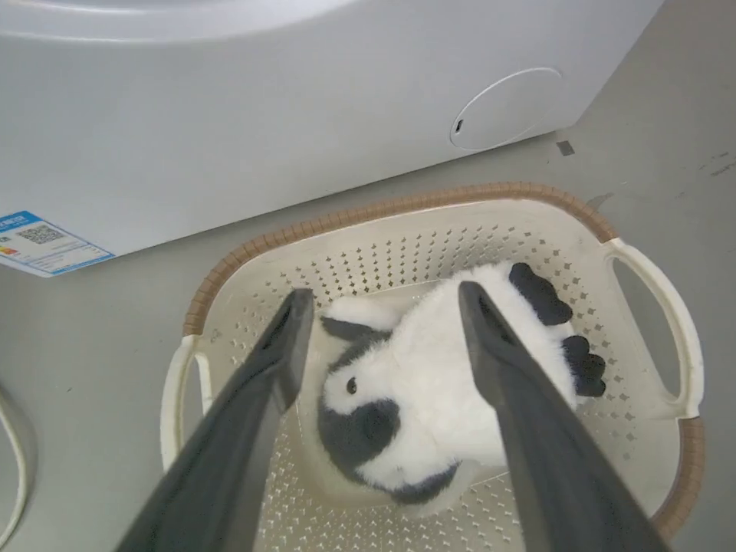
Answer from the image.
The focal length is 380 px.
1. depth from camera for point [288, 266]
28.8 centimeters
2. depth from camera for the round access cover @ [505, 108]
34.5 centimeters
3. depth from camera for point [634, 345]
23.9 centimeters
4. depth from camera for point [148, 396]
38.5 centimeters
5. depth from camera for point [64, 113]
22.5 centimeters
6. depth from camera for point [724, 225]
40.4 centimeters
